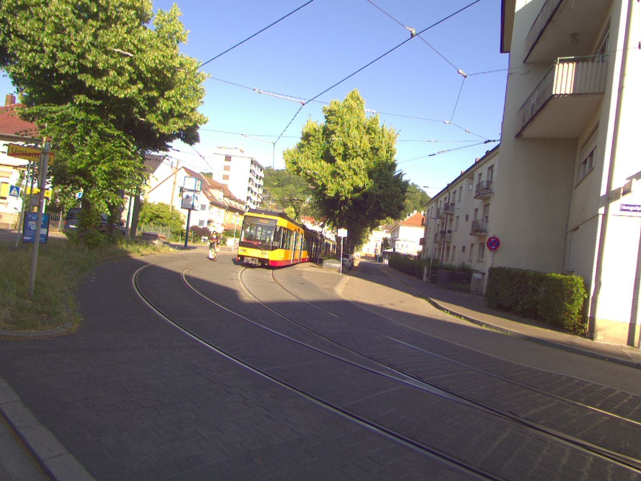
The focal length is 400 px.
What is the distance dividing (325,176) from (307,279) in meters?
11.7

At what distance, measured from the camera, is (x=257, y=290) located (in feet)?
41.5

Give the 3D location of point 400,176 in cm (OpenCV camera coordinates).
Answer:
(659, -507, 3239)

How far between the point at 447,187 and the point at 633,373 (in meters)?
38.9

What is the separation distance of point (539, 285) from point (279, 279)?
10.2 metres

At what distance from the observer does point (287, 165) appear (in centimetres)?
3161

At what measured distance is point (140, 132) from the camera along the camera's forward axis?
834 inches

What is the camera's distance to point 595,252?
10.4 metres

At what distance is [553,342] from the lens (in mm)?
9541

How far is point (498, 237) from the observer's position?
1577cm

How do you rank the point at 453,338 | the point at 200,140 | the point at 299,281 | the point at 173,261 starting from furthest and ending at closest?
the point at 200,140, the point at 173,261, the point at 299,281, the point at 453,338

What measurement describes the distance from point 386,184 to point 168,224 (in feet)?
105

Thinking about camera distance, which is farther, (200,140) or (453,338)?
(200,140)

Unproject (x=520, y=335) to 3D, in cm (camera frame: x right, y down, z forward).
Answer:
(541, 248, 1037)

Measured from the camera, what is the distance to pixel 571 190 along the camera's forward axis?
15.0 metres

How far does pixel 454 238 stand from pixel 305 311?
111ft

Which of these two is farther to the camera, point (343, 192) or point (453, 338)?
point (343, 192)

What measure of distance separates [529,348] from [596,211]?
15.5 feet

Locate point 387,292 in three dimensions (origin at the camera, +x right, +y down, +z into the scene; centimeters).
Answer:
(322, 240, 1878)

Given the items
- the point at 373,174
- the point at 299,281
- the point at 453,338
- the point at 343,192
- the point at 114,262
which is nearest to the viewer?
the point at 453,338

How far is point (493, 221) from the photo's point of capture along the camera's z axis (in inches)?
1111

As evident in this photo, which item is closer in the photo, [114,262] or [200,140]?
[114,262]

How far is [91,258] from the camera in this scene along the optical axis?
567 inches
